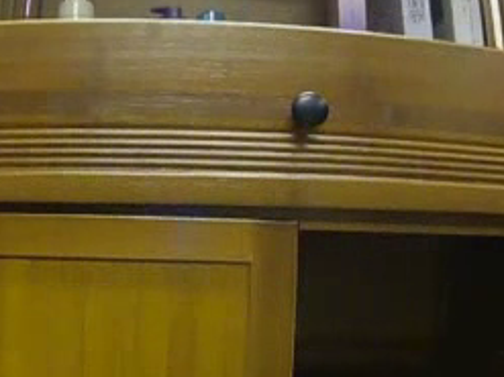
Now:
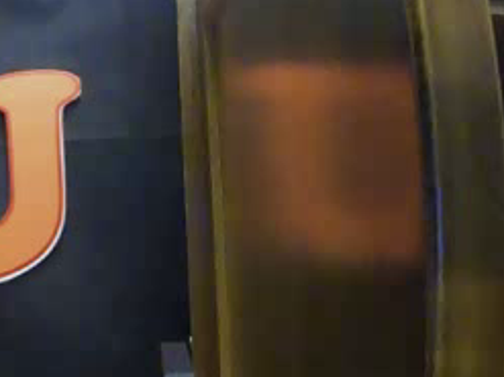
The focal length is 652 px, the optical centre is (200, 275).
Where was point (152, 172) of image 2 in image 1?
hidden
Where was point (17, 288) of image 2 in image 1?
out of view
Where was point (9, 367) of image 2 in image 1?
out of view
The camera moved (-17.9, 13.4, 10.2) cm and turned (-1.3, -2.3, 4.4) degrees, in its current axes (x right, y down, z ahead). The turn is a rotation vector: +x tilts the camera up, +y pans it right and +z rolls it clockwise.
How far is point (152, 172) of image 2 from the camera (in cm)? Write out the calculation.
In image 1: hidden, so can't triangulate
Estimated depth ≈ 78.1 cm
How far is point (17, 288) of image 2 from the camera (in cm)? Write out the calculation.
In image 1: out of view, so can't triangulate
Estimated depth ≈ 76.9 cm
